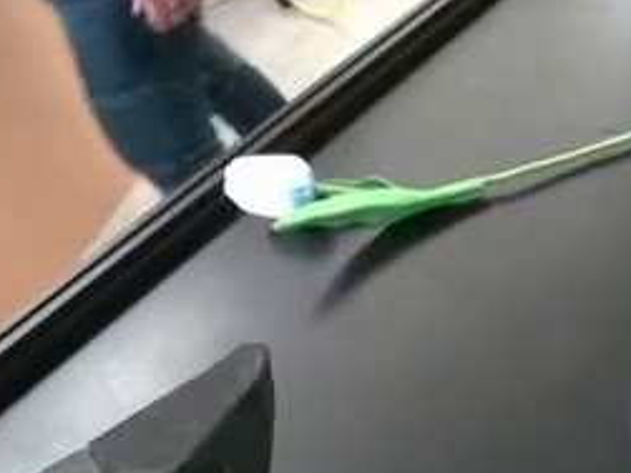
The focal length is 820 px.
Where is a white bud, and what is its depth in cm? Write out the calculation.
Pixel: (270, 182)
Endpoints: (224, 187), (315, 187)
Size in pixels = 315 - 224 = 91 px
True size ≈ 4.9 cm
Depth = focal length × true size / size in pixels = 820 × 4.9 / 91 = 44.2 cm
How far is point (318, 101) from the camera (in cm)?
51.3
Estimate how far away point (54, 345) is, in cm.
42.5
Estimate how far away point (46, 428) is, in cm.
38.6
